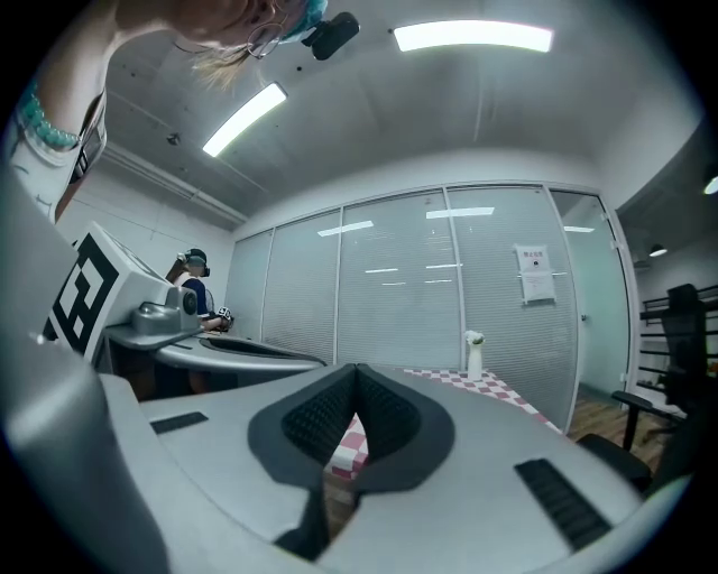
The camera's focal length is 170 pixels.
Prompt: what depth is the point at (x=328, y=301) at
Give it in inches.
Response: Around 64.4 in

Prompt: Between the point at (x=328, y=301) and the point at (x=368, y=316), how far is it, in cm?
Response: Around 44.3 cm

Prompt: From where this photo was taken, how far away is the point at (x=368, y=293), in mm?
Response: Around 1500 mm

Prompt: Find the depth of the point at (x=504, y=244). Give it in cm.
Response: Around 113.0 cm

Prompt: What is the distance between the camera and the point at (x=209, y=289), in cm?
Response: Around 215.7 cm

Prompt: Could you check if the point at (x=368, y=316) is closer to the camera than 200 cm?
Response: Yes

